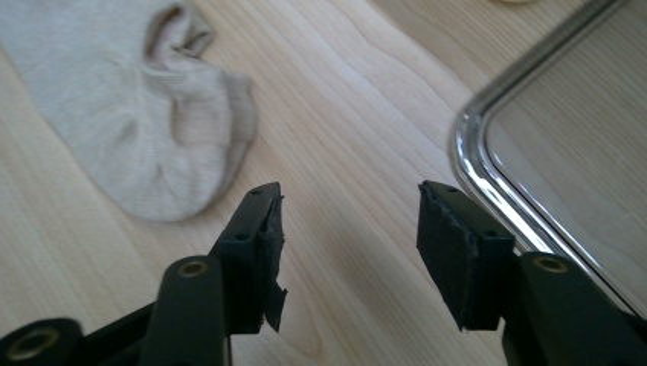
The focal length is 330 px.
Relative to the camera, the spot at <627, 290> sits at a depth of 138 mm.
The camera sees the spot at <86, 317> at a depth of 143 mm.
The vector from the spot at <331, 110> to the spot at <86, 317> has a length of 142 mm.
The vector from the spot at <183, 60> to the spot at <627, 290> has a length of 224 mm.
The estimated depth of the spot at <331, 110> from the camera is 156 mm.
The distance between the lens and the spot at <125, 183> is 152 mm.
The camera is separated from the spot at <49, 153> by 157 mm.
